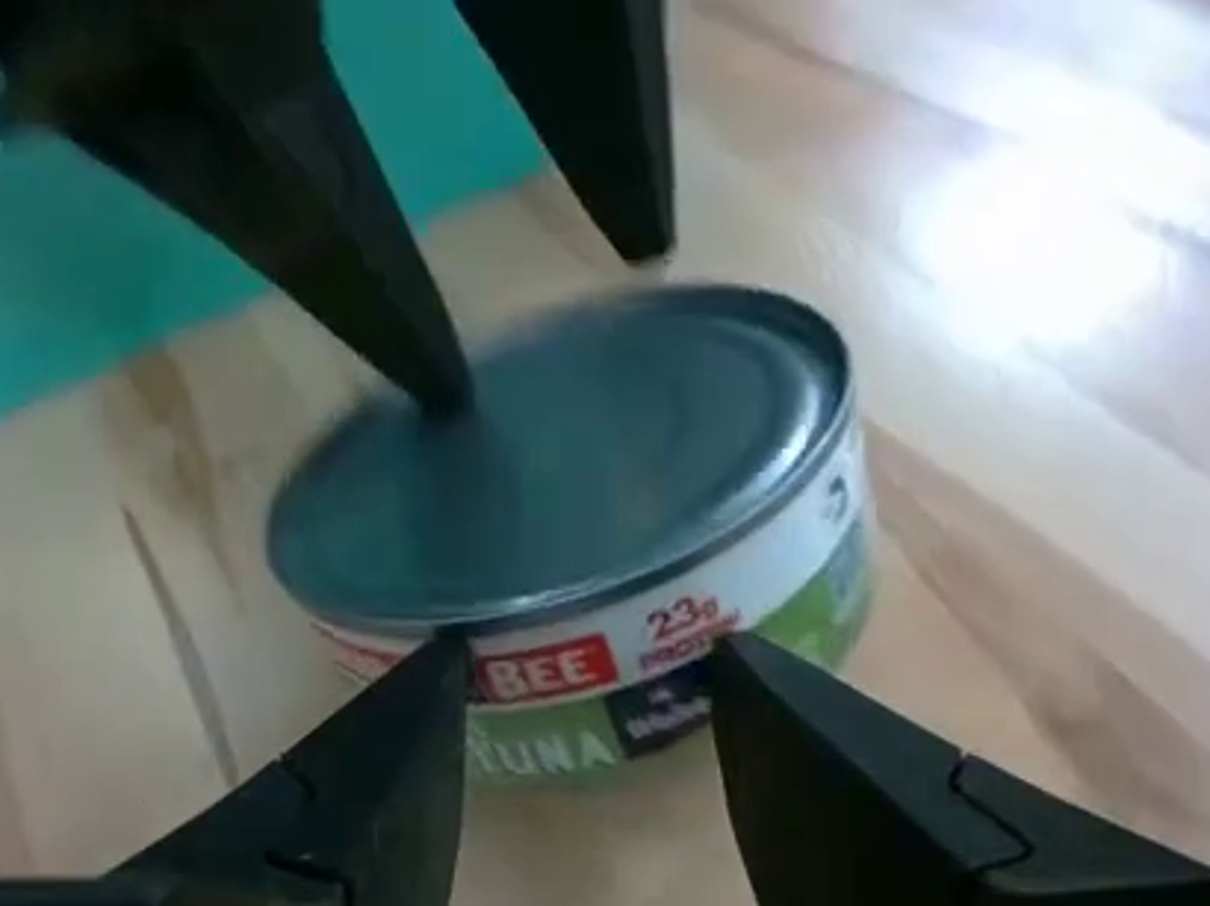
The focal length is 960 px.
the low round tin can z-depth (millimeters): 119
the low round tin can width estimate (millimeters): 75
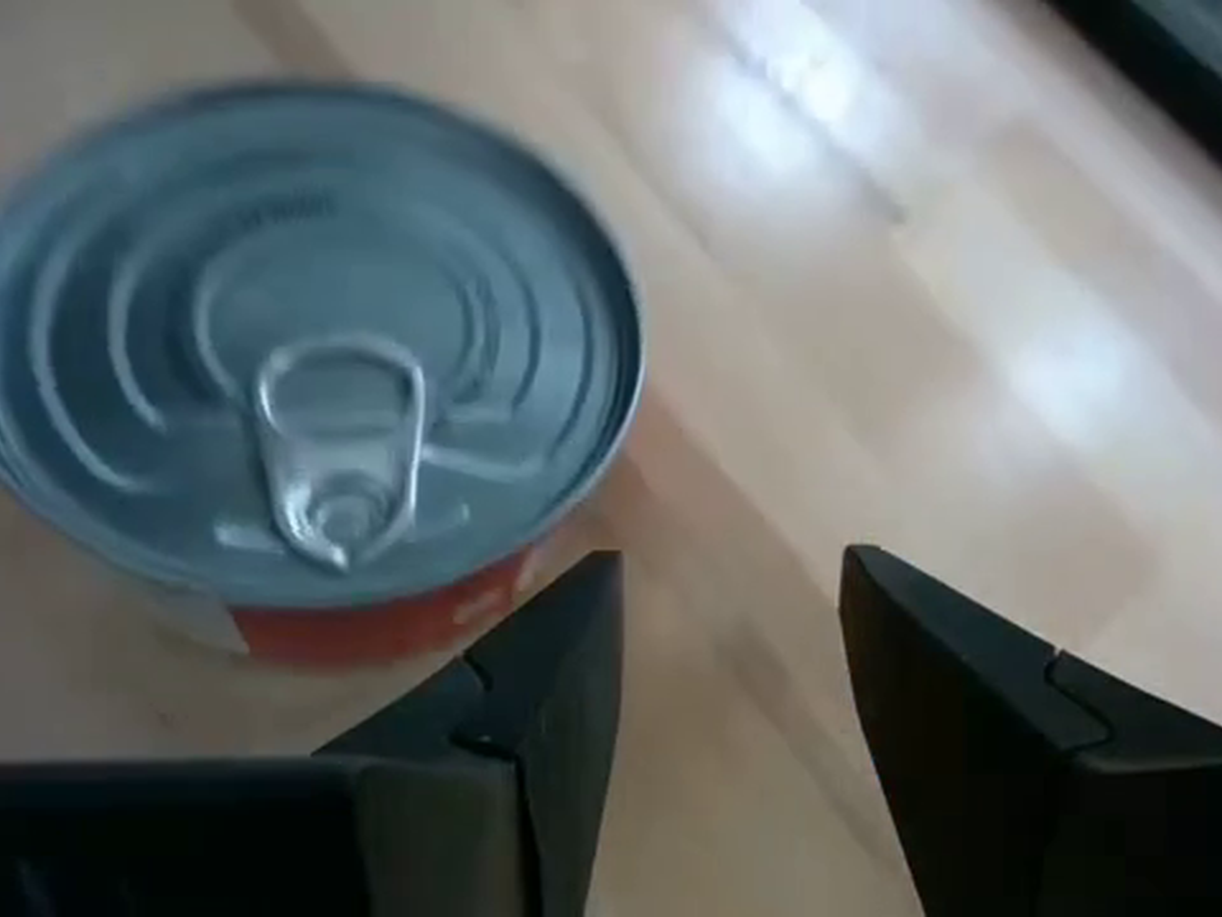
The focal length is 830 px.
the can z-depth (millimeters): 111
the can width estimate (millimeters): 82
